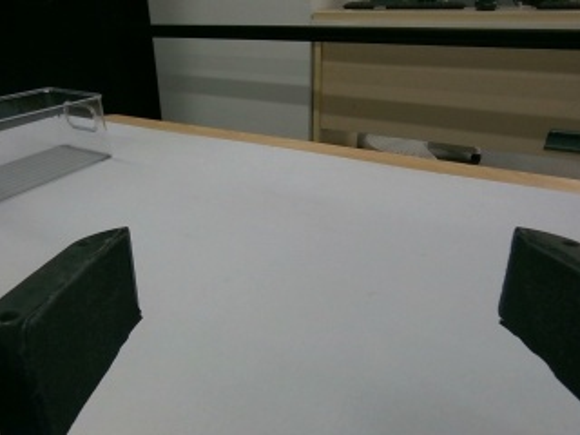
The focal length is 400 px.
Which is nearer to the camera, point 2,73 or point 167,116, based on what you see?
point 2,73

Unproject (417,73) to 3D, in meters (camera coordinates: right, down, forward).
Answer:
(0.441, -0.498, 1.364)

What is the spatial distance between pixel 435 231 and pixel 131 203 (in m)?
0.27

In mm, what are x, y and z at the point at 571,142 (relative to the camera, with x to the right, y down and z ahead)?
(898, -240, 1264)

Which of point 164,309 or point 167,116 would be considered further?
point 167,116

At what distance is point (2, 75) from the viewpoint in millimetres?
1015

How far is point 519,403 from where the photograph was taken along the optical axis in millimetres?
182

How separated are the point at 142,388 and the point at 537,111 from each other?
56.69 inches

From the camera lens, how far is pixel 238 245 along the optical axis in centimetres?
30.2

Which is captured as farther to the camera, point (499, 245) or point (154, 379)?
point (499, 245)

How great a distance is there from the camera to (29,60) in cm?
107.1

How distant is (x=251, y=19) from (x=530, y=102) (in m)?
1.00

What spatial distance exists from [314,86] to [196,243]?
1.34 metres

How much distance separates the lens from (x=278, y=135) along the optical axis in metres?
1.66

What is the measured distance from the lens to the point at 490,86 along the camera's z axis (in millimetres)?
1286

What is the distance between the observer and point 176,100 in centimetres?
180.9

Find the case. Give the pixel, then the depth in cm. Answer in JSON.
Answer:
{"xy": [13, 174], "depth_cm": 37.7}

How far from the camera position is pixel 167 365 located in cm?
20.3
